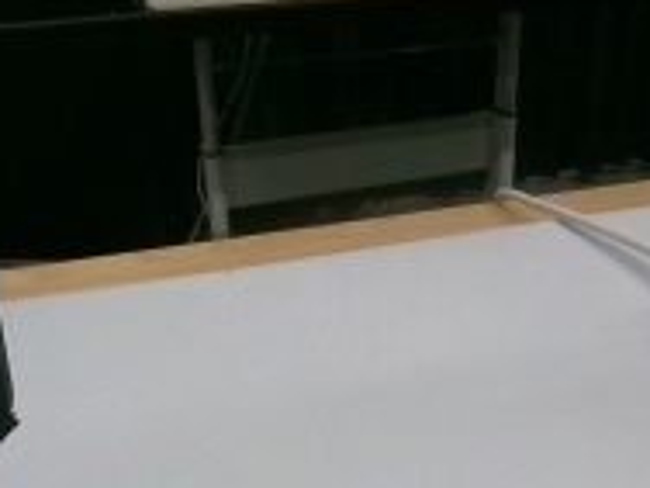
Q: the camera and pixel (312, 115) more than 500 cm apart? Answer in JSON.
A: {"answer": false}
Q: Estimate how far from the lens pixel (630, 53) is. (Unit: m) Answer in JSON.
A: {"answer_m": 2.608}
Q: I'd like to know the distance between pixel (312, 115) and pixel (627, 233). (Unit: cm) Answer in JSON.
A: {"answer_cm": 188.6}
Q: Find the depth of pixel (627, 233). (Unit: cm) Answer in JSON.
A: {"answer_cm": 44.6}
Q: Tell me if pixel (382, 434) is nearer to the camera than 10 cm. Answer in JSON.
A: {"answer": false}
